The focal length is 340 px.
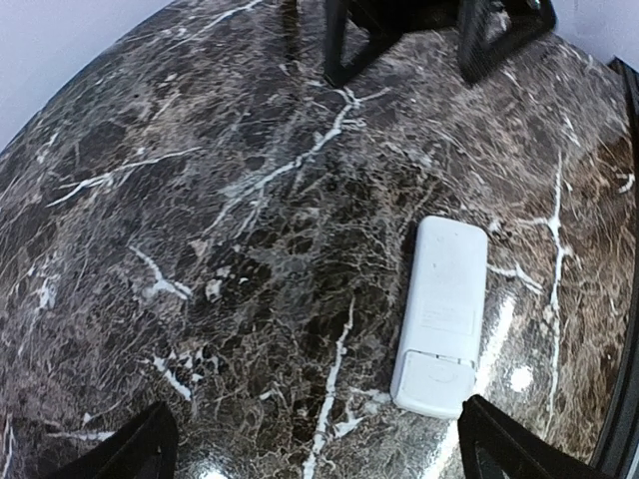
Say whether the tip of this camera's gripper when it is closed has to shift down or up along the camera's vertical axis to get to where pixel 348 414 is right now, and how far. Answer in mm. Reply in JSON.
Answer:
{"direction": "down", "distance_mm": 57}

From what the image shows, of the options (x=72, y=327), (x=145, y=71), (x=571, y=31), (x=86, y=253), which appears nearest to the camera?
(x=72, y=327)

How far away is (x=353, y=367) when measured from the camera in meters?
0.213

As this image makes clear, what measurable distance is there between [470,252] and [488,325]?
5.5cm

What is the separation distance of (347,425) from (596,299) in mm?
236

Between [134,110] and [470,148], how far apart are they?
13.50 inches

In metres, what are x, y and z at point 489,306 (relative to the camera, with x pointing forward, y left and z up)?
(0.226, -0.132, -0.049)

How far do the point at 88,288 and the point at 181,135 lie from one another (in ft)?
0.531

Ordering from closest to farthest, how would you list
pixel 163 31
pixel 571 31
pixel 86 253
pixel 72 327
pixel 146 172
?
pixel 72 327 → pixel 86 253 → pixel 146 172 → pixel 163 31 → pixel 571 31

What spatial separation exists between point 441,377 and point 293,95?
0.277 meters

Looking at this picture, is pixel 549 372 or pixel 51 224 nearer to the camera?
pixel 549 372

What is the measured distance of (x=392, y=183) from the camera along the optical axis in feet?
0.887

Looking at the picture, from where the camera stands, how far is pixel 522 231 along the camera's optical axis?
251mm

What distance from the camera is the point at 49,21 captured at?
11.76 inches

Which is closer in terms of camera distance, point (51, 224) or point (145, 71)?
point (51, 224)

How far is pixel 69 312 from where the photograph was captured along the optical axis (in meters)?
0.227

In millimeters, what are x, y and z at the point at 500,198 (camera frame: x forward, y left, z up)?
(264, -164, 37)

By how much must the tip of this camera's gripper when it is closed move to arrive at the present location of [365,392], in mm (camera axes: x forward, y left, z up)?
(113, -33, -44)

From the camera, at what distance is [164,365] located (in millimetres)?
213

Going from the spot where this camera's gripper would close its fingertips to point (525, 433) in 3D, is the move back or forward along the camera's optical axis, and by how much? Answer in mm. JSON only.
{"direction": "back", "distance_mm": 29}

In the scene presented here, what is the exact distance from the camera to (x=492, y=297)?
229 mm

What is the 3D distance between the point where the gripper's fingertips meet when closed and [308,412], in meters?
0.122

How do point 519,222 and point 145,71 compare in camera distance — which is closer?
point 519,222

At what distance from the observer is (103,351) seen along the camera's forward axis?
0.215 m

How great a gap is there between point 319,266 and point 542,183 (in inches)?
8.97

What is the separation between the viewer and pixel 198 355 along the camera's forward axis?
0.710 feet

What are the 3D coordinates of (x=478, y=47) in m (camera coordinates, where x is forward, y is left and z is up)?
(0.112, -0.068, 0.079)
